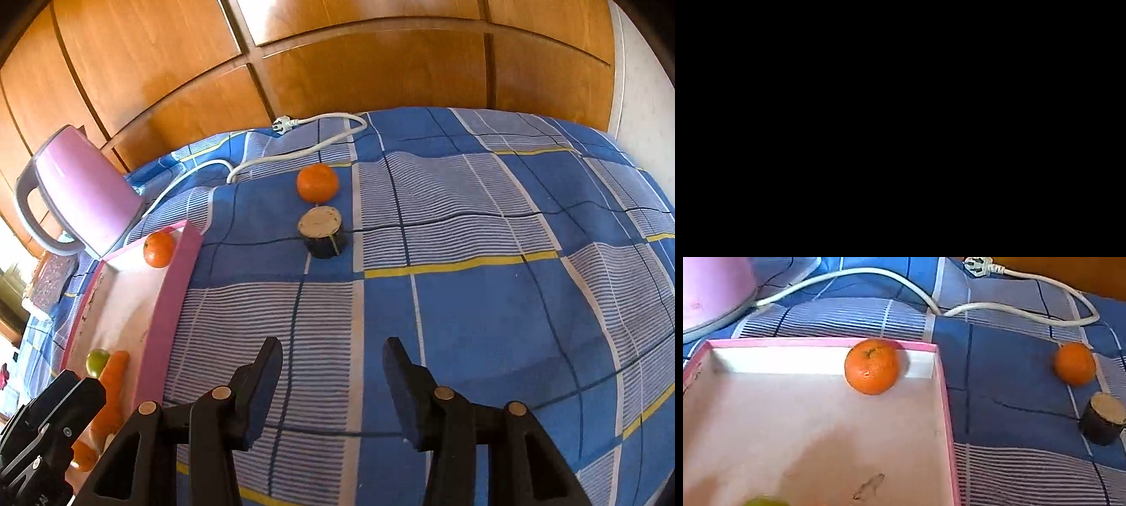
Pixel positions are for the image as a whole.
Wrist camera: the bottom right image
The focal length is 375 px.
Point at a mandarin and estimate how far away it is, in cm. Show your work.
Position in the image: (872, 366)
Opposite edges: (844, 366), (900, 366)
Size in the image = 900 - 844 = 56 px
Real size ≈ 3.7 cm
Depth = focal length · real size / size in the image = 375 · 3.7 / 56 = 24.8 cm
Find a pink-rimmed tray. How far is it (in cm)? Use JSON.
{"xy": [951, 500], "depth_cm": 17.9}
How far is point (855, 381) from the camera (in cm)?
24.5
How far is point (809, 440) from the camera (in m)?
0.226
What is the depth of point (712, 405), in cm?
23.9
